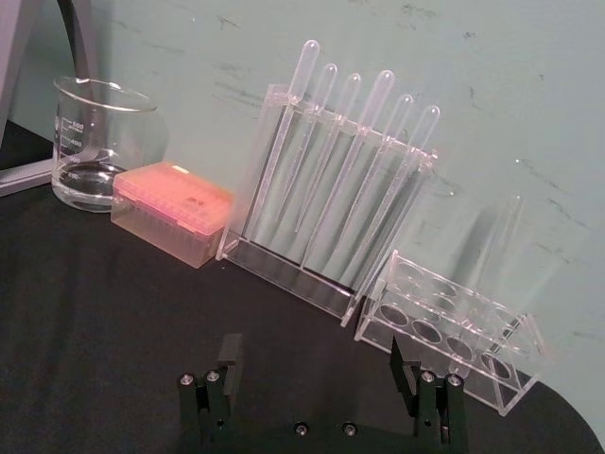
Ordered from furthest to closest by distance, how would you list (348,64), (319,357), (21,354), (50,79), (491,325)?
1. (50,79)
2. (491,325)
3. (348,64)
4. (319,357)
5. (21,354)

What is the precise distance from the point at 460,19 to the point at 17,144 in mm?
518

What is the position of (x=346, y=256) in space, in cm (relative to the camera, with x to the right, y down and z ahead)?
(5.3, 3.4, 43.0)

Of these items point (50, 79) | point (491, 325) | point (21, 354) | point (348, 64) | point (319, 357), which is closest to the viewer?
point (21, 354)

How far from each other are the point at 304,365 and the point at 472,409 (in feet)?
0.53

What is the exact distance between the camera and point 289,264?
1.444 ft

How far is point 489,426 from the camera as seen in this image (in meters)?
0.33

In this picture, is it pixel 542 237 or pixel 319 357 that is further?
pixel 542 237

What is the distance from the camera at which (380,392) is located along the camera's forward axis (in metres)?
0.32

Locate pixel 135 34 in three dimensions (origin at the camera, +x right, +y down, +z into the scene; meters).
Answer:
(-0.184, -0.216, 0.413)

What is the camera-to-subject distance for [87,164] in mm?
368

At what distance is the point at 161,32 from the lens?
15.87 inches

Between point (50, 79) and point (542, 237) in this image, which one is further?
point (50, 79)

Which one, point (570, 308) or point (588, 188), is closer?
point (588, 188)

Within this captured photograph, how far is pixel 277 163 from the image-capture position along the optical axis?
1.358 feet

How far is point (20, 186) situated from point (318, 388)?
0.35 m

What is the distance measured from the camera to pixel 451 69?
0.33 m

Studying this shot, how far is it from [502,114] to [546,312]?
212mm

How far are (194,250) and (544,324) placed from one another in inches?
14.73

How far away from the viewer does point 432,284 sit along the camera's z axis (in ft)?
1.29

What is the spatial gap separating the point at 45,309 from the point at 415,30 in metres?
0.38

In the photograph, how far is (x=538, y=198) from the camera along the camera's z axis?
0.35m

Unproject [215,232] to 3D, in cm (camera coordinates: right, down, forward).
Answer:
(-8.4, 0.5, 36.6)
